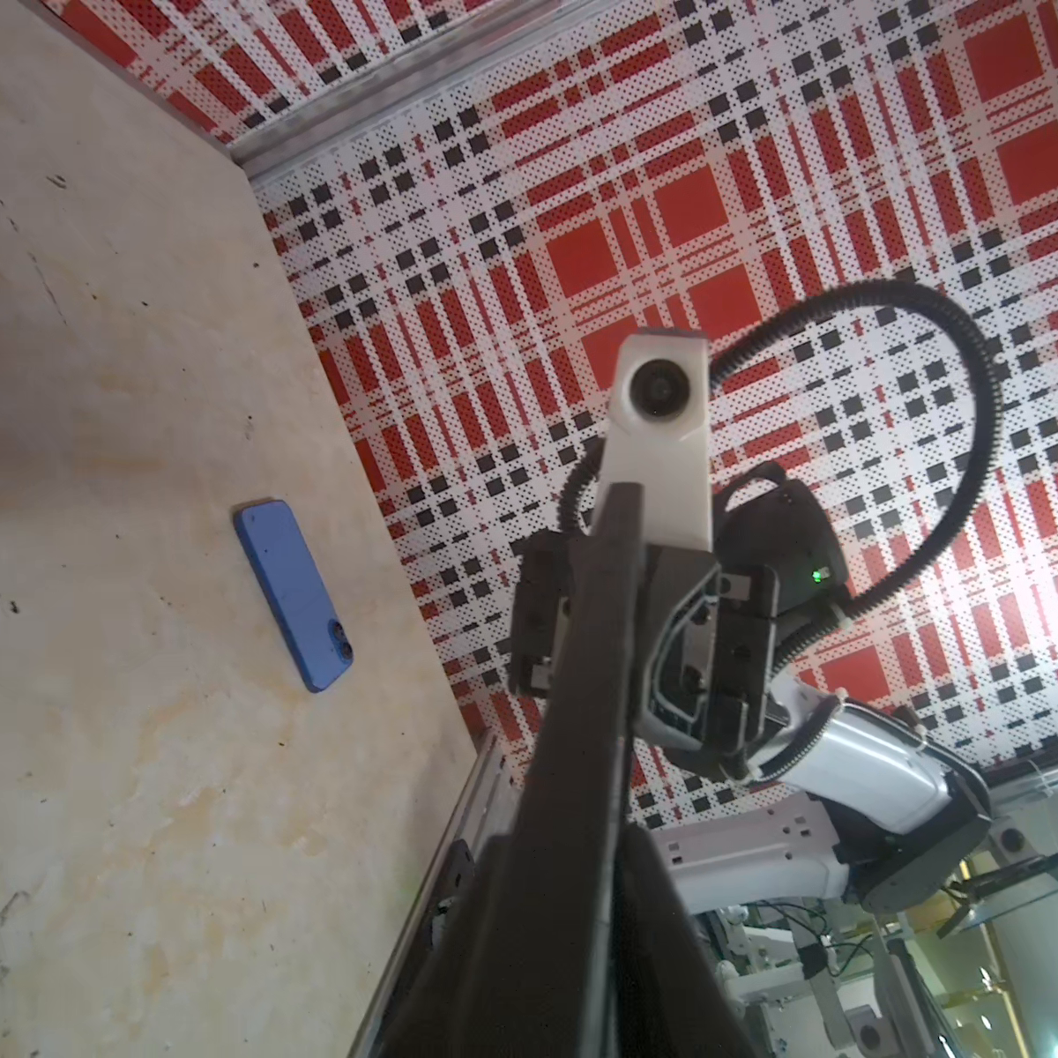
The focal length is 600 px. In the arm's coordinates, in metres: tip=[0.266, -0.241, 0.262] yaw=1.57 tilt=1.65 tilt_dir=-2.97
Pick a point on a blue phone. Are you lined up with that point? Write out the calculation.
Blue phone: at (267, 526)
Where the gripper would land if it went straight down: left of the picture
Error right in the picture ≈ -0.049 m, after correcting for the viewing angle (in raw pixels, the point is right of the landing spot)
Error up in the picture ≈ 0.380 m
Picture right, in the arm's axes = (cos(yaw), sin(yaw)) = (cos(1.57), sin(1.57)) = (0.001, 1.000)
Picture up, in the arm's axes = (-sin(yaw), cos(yaw)) = (-1.000, 0.001)
Move = error right × picture right + error up × picture up = -0.049 × (0.001, 1.000) + 0.380 × (-1.000, 0.001) = (-0.380, -0.049) m
Target = tip + move = (0.266, -0.241) + (-0.380, -0.049) = (-0.114, -0.290) m
Length of the move = √((-0.380)² + (-0.049)²) = 0.383 m
Lined up (within 0.02 m)? 0.383 ≥ 0.02, so no
